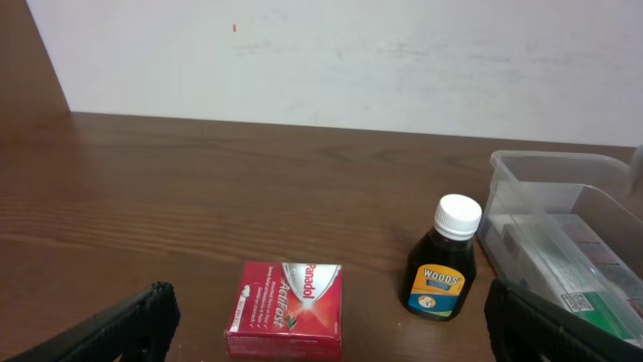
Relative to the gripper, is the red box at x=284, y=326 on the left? yes
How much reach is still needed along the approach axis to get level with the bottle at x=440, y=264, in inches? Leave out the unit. 4.8
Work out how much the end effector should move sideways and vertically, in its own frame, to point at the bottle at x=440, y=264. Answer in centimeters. right: 8.9, down: 9.2
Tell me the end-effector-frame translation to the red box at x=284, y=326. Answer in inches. left: 1.1, down: 5.0, forward: 3.8
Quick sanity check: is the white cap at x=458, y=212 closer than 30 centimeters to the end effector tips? yes
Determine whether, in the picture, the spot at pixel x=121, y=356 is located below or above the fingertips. below
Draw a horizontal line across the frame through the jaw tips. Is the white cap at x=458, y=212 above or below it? above
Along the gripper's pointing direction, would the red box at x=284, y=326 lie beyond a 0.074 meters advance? yes
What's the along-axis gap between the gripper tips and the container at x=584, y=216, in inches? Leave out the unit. 9.2
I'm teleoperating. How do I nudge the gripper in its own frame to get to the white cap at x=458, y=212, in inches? right: 3.7, down: 1.9, forward: 4.9
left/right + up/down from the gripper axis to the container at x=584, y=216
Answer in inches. right: 11.4, down: 4.7
